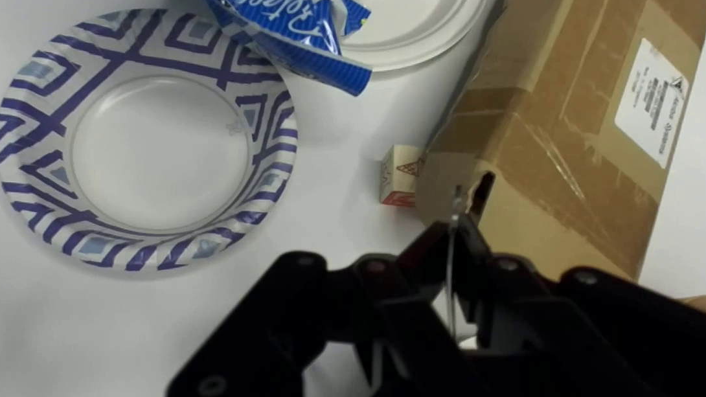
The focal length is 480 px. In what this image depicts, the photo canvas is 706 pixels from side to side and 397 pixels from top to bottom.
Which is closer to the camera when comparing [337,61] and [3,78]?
[337,61]

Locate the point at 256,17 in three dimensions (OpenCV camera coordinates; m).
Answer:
(-0.047, -0.088, 0.230)

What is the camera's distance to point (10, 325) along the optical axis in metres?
0.245

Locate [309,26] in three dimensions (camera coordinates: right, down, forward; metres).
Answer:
(-0.021, -0.084, 0.230)

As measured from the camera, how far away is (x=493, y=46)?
0.290 m

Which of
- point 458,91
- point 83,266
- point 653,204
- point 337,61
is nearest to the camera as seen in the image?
point 337,61

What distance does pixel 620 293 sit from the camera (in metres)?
0.113

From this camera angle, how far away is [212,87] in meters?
0.299

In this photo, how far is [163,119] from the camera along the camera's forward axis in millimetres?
289

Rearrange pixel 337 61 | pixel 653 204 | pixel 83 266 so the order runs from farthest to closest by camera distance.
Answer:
pixel 653 204 > pixel 83 266 > pixel 337 61

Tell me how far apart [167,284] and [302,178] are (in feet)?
0.325

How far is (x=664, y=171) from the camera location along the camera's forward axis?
296 millimetres

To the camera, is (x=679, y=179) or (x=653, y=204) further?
(x=679, y=179)

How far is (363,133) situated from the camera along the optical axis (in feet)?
1.037

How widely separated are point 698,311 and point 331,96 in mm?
249

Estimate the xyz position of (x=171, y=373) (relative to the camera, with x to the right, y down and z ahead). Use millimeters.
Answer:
(-96, 92, 253)

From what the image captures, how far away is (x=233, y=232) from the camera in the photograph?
0.806ft

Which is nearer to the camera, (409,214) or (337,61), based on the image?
(337,61)

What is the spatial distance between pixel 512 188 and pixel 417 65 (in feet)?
0.455

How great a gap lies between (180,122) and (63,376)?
151 mm

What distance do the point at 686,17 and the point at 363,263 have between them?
1.139 ft

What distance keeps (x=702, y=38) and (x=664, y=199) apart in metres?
0.119

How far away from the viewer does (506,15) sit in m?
0.301
